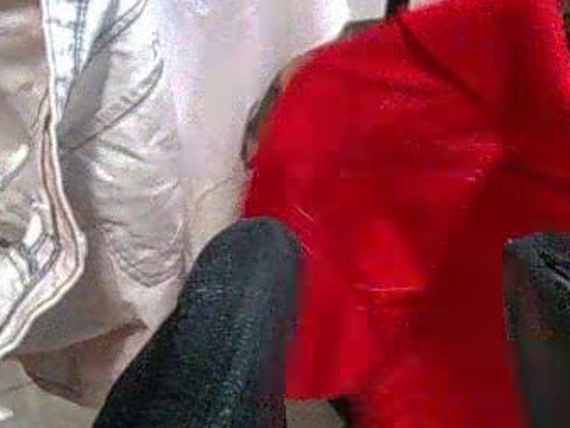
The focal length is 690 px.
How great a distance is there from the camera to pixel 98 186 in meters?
0.40

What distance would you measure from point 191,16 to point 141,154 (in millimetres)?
111

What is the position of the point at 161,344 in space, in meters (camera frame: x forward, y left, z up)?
(0.071, 0.012, -0.013)

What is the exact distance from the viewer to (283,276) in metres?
0.09

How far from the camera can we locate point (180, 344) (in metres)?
0.07

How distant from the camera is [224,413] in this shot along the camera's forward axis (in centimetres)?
6.3

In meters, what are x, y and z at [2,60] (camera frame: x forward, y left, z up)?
(0.390, 0.154, 0.084)

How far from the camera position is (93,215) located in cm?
40.7

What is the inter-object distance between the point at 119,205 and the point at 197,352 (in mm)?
352

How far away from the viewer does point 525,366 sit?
0.283 feet

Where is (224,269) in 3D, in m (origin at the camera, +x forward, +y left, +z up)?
(0.081, 0.007, -0.006)

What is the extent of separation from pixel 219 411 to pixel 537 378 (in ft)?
0.14

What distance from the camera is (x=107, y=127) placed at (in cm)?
38.7

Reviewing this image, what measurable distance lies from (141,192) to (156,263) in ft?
0.18

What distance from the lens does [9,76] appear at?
39.8 centimetres

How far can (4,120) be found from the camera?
0.41 meters
